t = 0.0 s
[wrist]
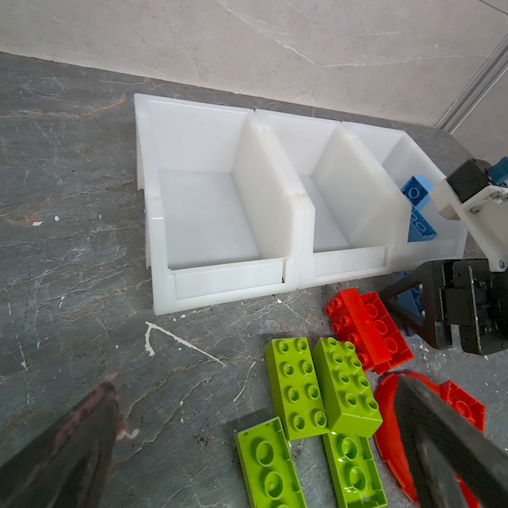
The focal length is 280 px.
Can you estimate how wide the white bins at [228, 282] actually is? roughly 0.119 m
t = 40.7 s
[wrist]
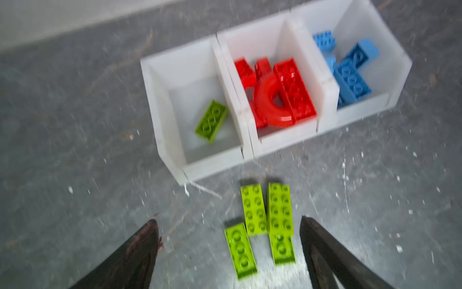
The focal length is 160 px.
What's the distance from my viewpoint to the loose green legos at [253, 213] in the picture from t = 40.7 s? roughly 0.242 m
